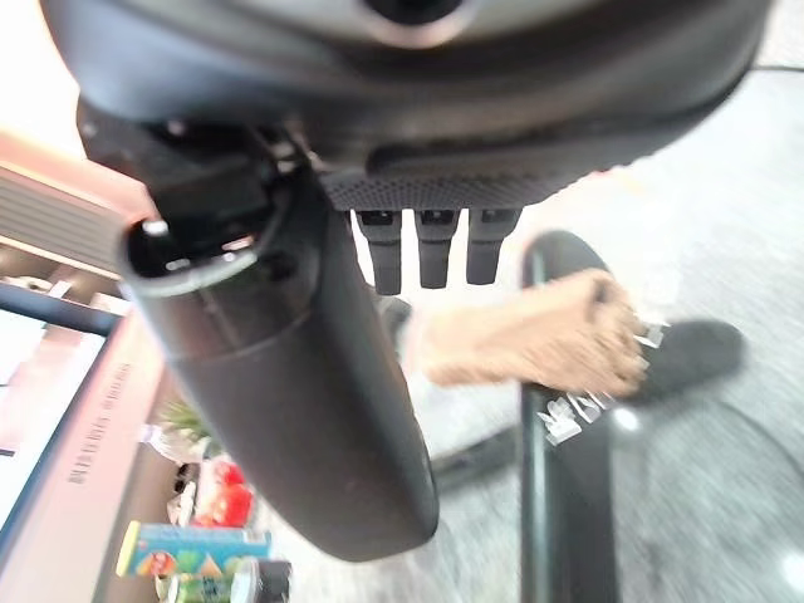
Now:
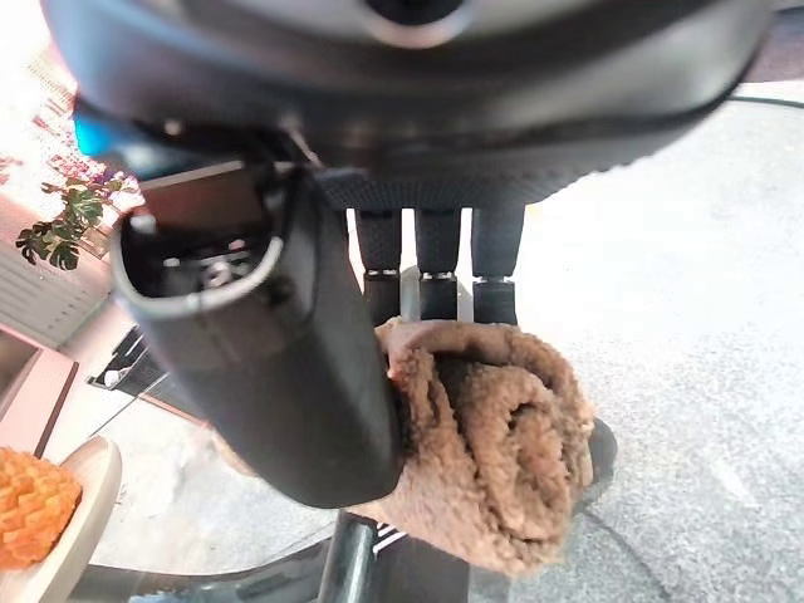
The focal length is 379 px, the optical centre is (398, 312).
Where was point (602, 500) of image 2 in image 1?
[736, 392]
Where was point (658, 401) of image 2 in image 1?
[798, 296]
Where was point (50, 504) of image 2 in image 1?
hidden
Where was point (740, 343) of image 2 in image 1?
out of view
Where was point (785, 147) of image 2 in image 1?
out of view
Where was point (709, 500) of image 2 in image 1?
out of view
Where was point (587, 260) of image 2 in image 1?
[717, 149]
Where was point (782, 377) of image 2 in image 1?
out of view
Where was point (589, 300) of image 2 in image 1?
[721, 196]
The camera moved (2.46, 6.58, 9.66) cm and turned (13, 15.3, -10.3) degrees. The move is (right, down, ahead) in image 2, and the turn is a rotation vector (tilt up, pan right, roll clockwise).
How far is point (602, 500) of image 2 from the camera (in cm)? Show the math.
Same point in image 1: (736, 392)
Lens distortion: small
With the camera's turn undone = (736, 392) rotated by (-13, -15.3, 10.3) degrees = (582, 512)
Disparity in x = 582 - 602 = -20 px
Pixels from centre = 582 - 398 = 184 px
Depth = (focal length * move right - pixels from centre * move ahead) / disparity = (379 * 2.46 - 184 * 9.66) / (-20) = (932.34 - 1777.44) / (-20) = -845.1 / (-20) = 42.3 cm
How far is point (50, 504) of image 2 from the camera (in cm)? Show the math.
Same point in image 1: hidden, so can't triangulate
Depth ~ 34.1 cm
